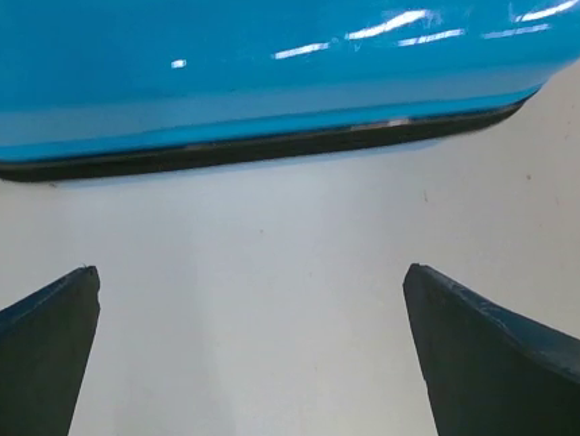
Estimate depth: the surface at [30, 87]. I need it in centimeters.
About 21.3 centimeters
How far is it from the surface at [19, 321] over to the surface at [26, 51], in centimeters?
About 14.9 centimeters
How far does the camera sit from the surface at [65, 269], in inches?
About 17.0 inches
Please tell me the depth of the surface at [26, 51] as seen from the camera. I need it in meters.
About 0.208 meters
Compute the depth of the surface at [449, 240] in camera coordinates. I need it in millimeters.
About 475 millimeters
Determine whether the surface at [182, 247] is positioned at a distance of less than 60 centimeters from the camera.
Yes
